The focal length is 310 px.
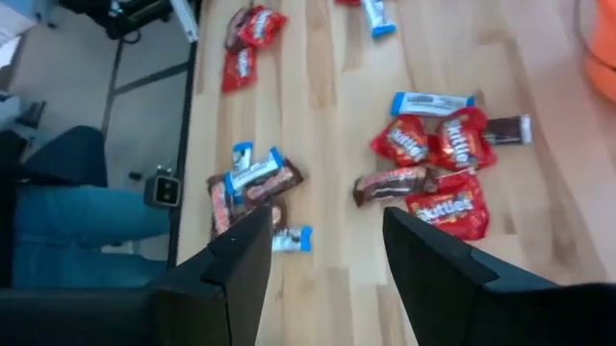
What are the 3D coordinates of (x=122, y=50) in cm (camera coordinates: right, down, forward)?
(-139.7, -91.9, 235.0)

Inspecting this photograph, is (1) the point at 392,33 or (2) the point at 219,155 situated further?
(2) the point at 219,155

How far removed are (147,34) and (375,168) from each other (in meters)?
2.47

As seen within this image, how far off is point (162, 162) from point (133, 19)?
1170mm

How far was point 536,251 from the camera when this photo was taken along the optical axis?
11.63 inches

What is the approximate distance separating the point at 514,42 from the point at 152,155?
1870 mm

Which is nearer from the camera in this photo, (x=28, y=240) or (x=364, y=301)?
(x=364, y=301)

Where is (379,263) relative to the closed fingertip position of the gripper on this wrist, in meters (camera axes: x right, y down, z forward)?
(0.072, 0.086, 0.245)

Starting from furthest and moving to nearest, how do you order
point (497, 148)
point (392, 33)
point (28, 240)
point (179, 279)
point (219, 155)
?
point (28, 240), point (219, 155), point (392, 33), point (497, 148), point (179, 279)

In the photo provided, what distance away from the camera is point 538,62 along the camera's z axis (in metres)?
0.34

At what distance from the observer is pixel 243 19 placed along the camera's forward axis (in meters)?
0.53

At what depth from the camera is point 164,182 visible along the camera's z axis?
48.5cm

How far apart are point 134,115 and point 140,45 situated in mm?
605

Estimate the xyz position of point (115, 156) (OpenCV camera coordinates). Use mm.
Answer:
(-1228, -98, 1988)

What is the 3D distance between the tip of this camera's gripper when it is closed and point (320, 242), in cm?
29.1

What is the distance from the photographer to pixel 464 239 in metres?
0.32

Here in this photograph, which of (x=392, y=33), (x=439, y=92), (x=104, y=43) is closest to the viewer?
(x=439, y=92)

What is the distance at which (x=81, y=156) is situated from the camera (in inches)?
47.58

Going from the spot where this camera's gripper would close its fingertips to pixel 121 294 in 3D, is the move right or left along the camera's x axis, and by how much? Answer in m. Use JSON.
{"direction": "left", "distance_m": 0.032}

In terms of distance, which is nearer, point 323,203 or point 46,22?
point 323,203

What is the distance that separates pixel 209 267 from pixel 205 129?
50.2cm

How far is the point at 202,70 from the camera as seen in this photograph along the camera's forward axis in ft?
1.90

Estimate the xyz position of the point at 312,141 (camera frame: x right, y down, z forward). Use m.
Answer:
(0.008, -0.041, 0.436)

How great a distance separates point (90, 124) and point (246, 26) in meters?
2.24

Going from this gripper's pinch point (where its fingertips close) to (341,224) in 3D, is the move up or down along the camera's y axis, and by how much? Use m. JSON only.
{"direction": "down", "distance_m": 0.047}

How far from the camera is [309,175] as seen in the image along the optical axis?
16.67 inches

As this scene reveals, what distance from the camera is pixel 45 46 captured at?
291.9 cm
